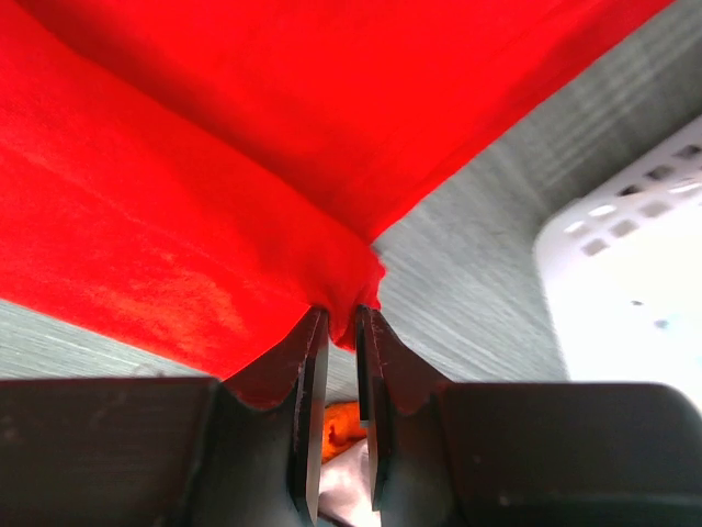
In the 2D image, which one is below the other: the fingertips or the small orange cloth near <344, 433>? In the 2D image, the small orange cloth near <344, 433> is below the fingertips.
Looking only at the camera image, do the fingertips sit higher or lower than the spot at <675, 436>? In the camera image, the fingertips appear higher than the spot at <675, 436>.
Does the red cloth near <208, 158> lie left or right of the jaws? I'm going with left.
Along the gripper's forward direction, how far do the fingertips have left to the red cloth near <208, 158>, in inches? 1.1 in forward.
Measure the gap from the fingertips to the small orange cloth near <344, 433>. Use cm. Around 11.7 cm, I'd say.
